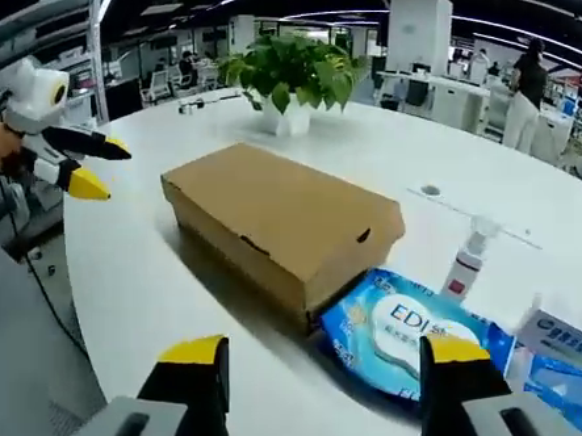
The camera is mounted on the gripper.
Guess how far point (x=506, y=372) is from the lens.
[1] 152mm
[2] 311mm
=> [1] 152mm
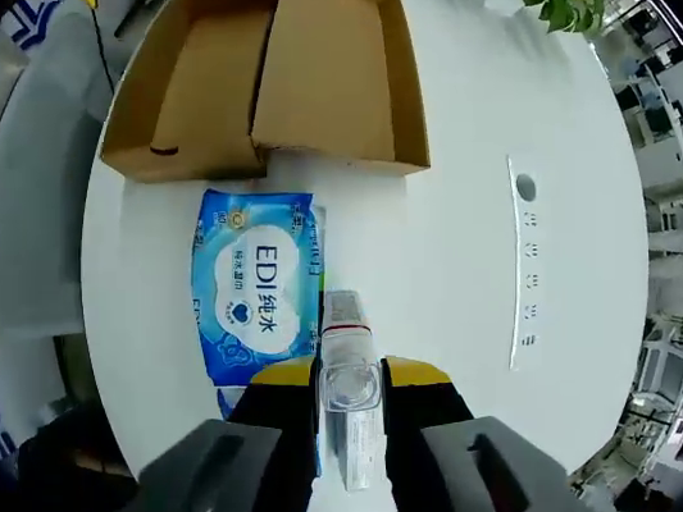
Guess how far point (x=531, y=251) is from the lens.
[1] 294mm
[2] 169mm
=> [1] 294mm
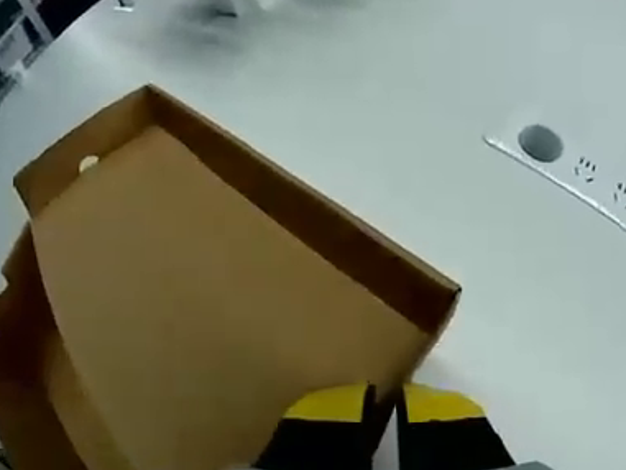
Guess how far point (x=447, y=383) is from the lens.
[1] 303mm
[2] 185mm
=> [2] 185mm
